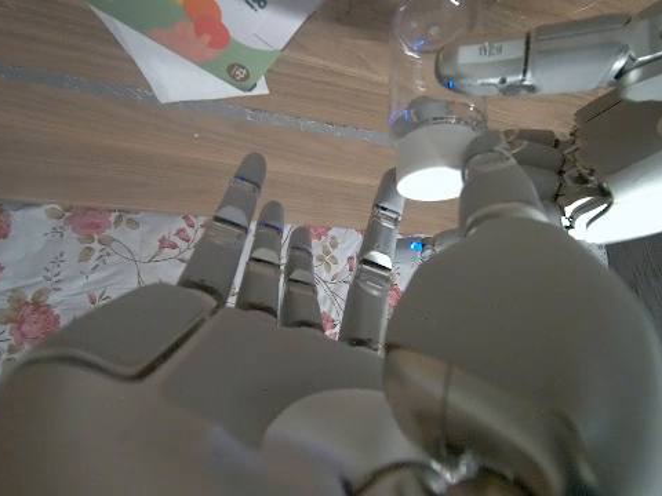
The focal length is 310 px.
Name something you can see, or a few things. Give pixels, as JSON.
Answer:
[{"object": "clear medicine bottle", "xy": [424, 40]}]

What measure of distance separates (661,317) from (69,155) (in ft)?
7.222

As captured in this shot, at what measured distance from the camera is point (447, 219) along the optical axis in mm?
626

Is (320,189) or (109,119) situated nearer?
(109,119)

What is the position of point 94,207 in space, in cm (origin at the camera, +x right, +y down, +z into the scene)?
(-36.7, -5.8, 49.0)

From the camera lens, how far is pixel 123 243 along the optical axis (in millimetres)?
504

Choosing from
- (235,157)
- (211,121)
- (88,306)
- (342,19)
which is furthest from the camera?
(88,306)

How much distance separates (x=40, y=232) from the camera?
0.474 meters

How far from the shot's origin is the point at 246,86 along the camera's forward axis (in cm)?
17.5

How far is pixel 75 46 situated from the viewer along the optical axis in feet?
0.835

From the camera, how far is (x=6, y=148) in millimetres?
356

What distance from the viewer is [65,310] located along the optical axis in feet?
1.503

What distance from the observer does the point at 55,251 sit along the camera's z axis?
0.474 meters

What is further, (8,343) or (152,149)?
(8,343)

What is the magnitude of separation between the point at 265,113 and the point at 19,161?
30.7 cm

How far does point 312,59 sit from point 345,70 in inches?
1.25

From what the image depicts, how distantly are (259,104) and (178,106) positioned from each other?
0.080m

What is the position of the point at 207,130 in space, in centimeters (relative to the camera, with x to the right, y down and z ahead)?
(-13.6, -12.0, 34.7)
